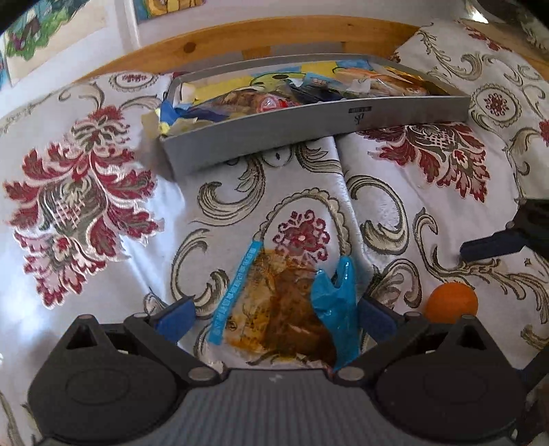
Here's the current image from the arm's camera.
Q: Given 370 mm, is the point at (403, 229) nearer the camera than that? Reply YES or NO.
A: YES
Q: The point at (257, 122) is how far from the camera? Reply in plain English.
A: Close to 182 mm.
Q: the camera and the point at (180, 289) less than 220 mm apart? Reply YES or NO.
A: YES
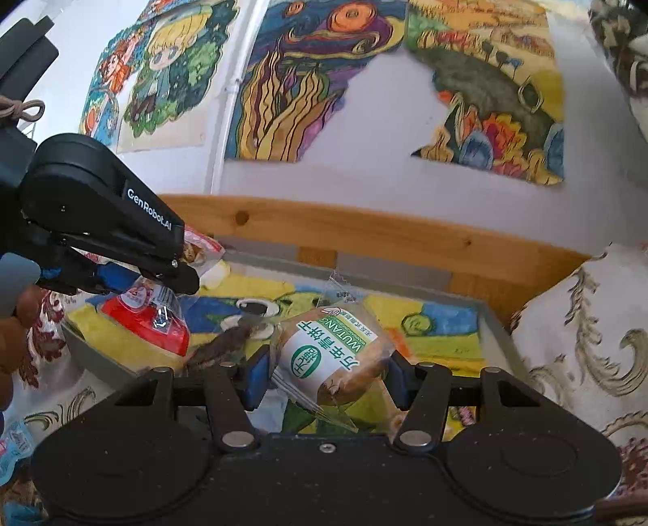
Q: Given 96 mm, is the point at (236, 421) nearer the camera than that? Reply YES or NO.
A: YES
Q: The point at (195, 172) is how far from the camera? Reply in plain English.
A: Close to 460 mm.
Q: the camera and the point at (252, 147) less than 700 mm apart? Reply YES or NO.
A: YES
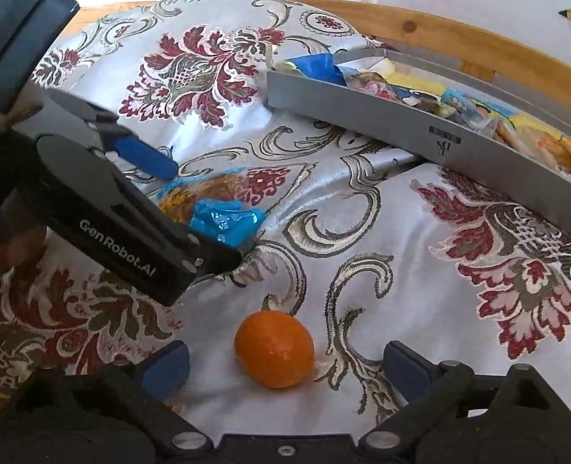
Q: Given 140 mm, is the point at (188, 159) nearer the camera than that? Reply YES or NO.
A: NO
Q: The point at (187, 46) is how far from the camera? Reply in plain English.
A: Close to 321 mm.
Q: the camera and the point at (46, 350) less than 230 mm apart? Reply YES or NO.
A: YES
